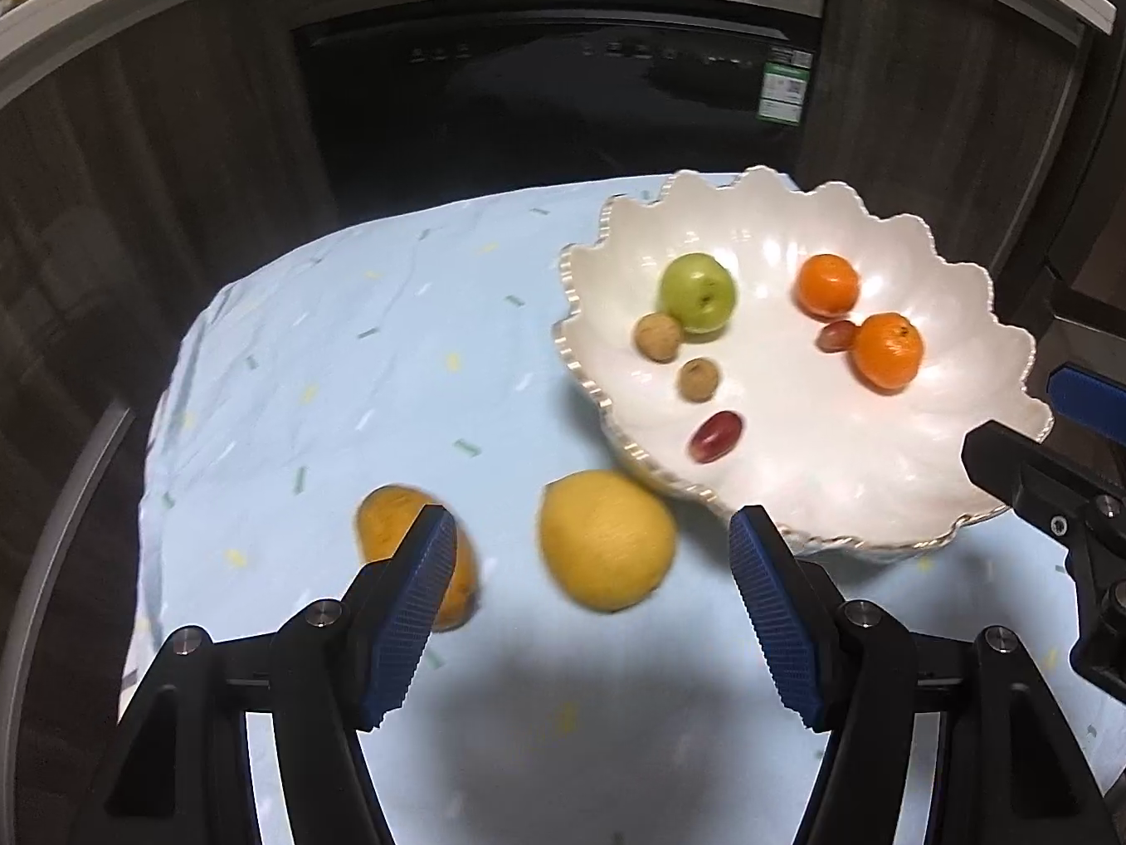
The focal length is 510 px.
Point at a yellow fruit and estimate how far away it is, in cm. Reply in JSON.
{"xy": [605, 535], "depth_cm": 18.7}
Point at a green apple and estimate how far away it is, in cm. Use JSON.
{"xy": [697, 288], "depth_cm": 28.3}
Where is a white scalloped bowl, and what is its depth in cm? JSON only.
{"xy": [858, 468], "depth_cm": 24.6}
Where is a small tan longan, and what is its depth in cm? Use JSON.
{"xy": [697, 382], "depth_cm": 26.8}
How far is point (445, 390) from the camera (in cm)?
29.0
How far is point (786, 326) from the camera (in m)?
0.317
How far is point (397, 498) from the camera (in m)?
0.215
